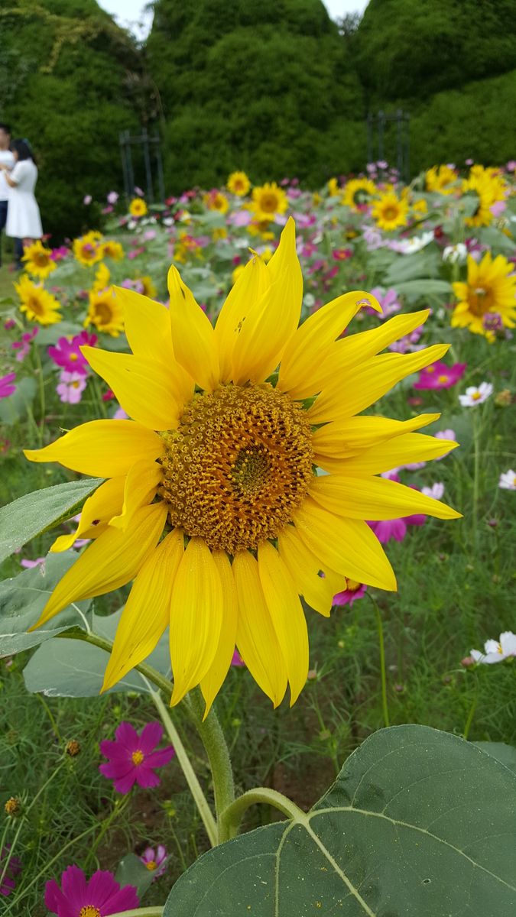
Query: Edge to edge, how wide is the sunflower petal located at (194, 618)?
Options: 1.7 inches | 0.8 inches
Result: 0.8 inches
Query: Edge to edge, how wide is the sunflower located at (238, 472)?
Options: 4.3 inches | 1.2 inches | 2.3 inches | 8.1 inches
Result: 8.1 inches
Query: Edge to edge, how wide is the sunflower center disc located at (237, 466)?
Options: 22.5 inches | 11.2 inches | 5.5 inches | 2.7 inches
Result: 2.7 inches
